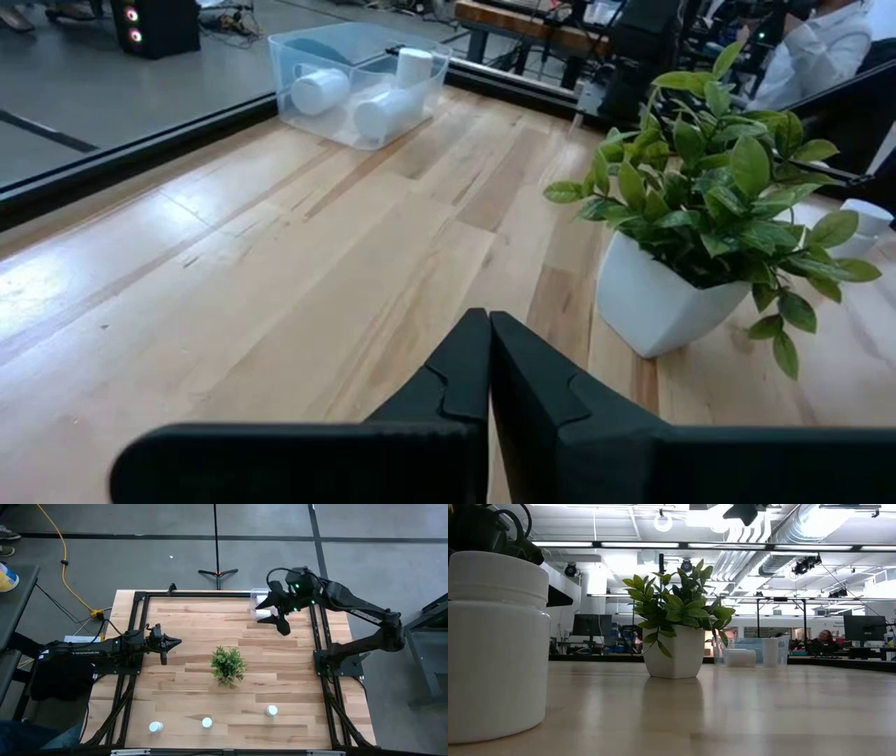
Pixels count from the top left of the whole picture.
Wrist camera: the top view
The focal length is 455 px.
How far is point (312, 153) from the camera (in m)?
0.458
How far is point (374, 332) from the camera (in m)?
0.283
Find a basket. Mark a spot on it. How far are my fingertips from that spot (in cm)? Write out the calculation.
Where the fingertips would meet: at (493, 334), depth ≈ 11.0 cm
Basket: at (360, 84), depth ≈ 46.0 cm
Forward = object depth - fingertip depth = 46.0 - 11.0 = 35.0 cm
Right of the fingertips ≈ -10.2 cm
Down from the fingertips ≈ -19.3 cm
Total distance = sqrt(forward^2 + right^2 + down^2) = sqrt(35.0^2 + (-10.2)^2 + (-19.3)^2) = 41.2 cm
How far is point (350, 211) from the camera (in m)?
0.384
